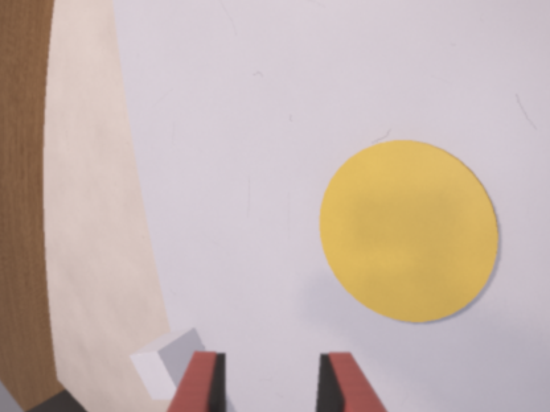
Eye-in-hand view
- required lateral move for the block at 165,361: Left.
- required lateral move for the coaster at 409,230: Right.
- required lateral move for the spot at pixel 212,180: Left.
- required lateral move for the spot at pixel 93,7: Left.
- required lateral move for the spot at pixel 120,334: Left.
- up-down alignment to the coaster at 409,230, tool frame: Up: 15 mm.
